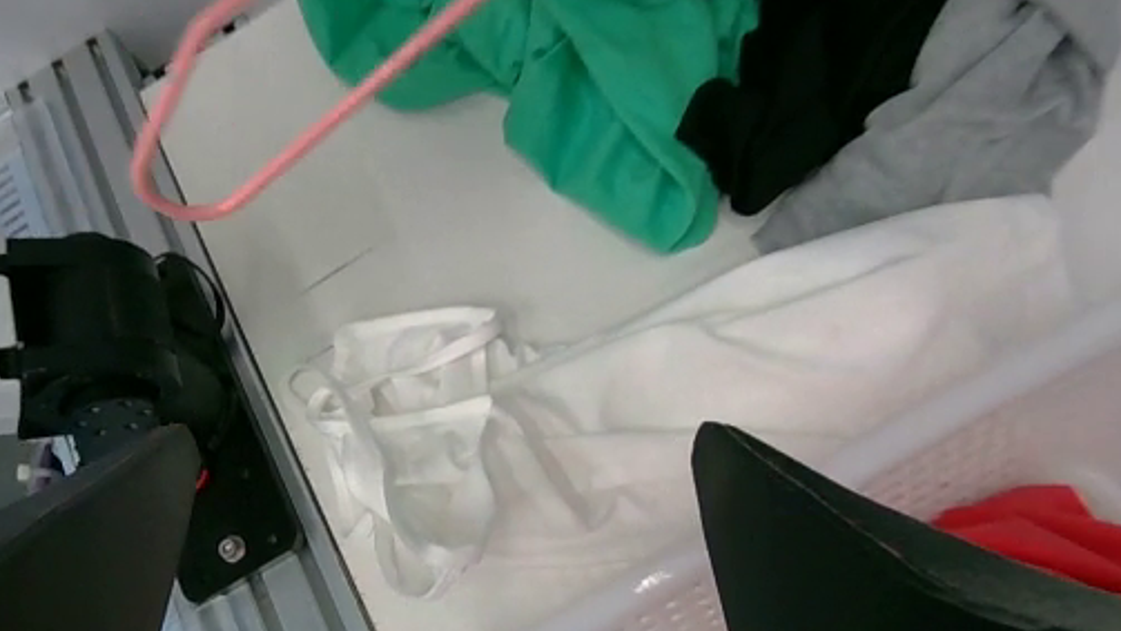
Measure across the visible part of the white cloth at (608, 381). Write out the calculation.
Real size ≈ 31.2 cm
Edge pixels: (339, 530), (917, 212)
Size in the image = sqrt((917 - 339)^2 + (530 - 212)^2) = 660 px
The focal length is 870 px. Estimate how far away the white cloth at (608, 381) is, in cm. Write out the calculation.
Distance from the camera = focal length * real size / size in the image = 870 * 31.2 / 660 = 41.1 cm
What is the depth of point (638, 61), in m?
0.426
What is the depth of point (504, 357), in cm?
45.4
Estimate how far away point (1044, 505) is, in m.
0.346
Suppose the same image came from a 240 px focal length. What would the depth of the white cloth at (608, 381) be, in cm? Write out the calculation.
Distance from the camera = focal length * real size / size in the image = 240 * 31.2 / 660 = 11.3 cm
